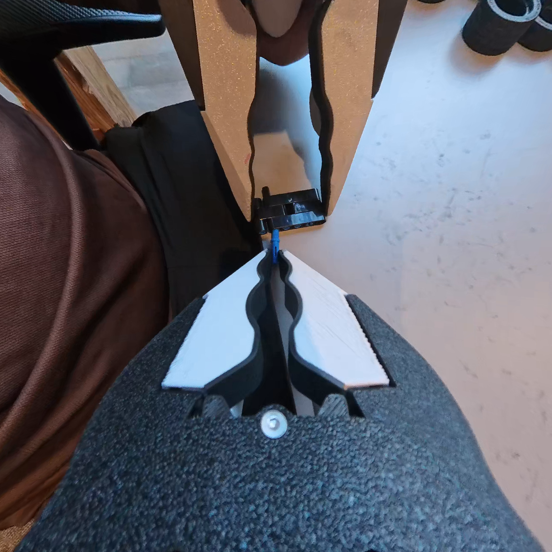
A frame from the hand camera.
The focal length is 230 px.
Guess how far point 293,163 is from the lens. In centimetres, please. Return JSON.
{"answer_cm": 17.0}

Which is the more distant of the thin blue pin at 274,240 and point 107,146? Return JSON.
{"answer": "point 107,146"}

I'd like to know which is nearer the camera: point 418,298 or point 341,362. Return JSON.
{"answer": "point 341,362"}

